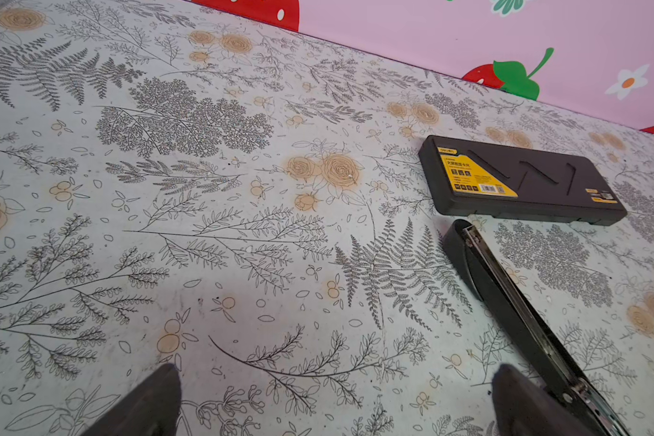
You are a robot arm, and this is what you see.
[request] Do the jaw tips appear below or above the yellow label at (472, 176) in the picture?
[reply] below
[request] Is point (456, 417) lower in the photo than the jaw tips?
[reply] yes
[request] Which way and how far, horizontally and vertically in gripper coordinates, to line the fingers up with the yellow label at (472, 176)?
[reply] right 5.8 inches, then down 1.8 inches
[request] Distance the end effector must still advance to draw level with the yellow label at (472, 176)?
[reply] 9.9 inches
